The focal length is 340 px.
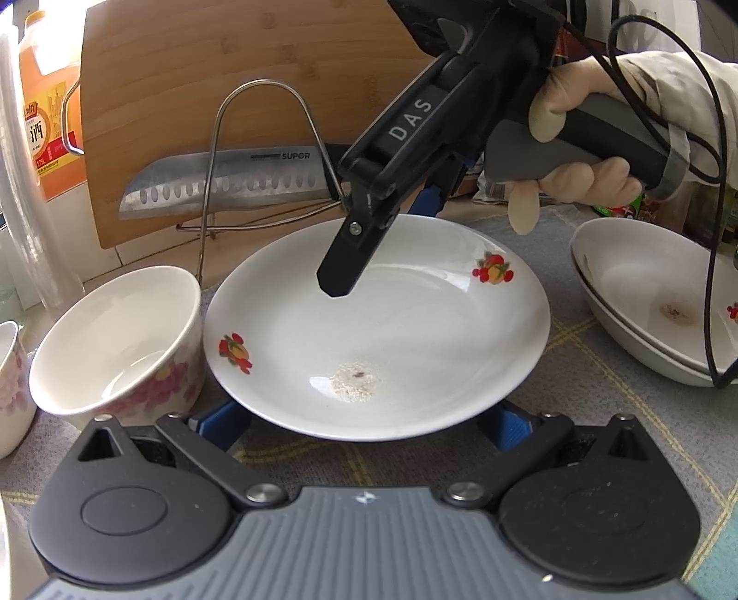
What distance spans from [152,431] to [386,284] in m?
0.152

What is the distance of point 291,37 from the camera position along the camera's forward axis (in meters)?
0.225

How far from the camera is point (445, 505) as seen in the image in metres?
0.057

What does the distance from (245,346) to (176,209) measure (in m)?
0.153

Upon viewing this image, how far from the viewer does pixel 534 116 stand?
0.133 m

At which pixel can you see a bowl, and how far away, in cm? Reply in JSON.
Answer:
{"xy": [120, 342], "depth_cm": 17.4}

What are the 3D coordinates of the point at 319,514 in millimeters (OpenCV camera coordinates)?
(-9, 38, 55)

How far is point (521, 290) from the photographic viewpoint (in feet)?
0.527

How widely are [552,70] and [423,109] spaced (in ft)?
0.292

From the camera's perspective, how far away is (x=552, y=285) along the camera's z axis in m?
0.231

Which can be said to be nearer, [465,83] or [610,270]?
[465,83]

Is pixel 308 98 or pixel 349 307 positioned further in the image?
pixel 308 98

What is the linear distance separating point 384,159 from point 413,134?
0.045ft

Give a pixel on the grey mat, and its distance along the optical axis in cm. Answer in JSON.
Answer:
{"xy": [600, 393], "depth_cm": 15.2}

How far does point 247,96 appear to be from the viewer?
229mm

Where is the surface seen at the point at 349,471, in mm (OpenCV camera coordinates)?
(-7, 69, 136)

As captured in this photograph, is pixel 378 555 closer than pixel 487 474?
Yes

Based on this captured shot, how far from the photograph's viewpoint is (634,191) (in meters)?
0.132

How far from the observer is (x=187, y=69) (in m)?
0.203
